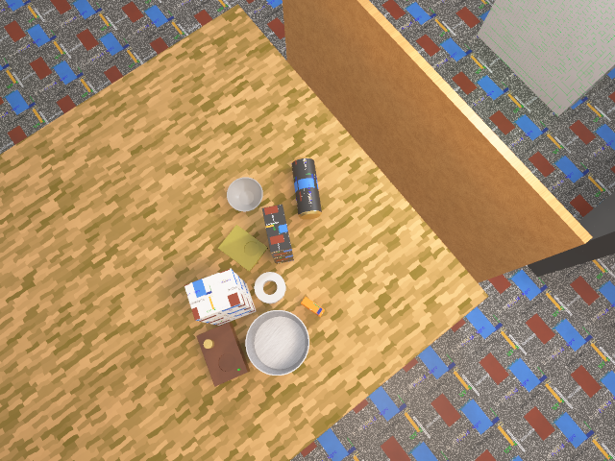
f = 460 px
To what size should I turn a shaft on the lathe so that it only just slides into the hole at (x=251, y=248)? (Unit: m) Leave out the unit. 0.034
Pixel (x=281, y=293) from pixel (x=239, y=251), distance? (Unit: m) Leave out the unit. 0.134
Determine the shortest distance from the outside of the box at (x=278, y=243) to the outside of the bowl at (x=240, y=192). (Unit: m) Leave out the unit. 0.043
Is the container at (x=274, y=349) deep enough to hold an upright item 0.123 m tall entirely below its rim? No
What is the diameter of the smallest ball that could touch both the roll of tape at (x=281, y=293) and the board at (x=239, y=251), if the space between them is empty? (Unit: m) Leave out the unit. 0.026
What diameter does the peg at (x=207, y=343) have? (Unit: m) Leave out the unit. 0.018
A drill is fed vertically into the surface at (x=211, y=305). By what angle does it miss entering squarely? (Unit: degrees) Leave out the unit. 0
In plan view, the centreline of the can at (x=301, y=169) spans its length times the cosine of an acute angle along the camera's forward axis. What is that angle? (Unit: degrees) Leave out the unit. 6
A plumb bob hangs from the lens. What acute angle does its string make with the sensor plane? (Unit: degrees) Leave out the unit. 76
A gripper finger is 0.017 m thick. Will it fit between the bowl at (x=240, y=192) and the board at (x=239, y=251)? Yes
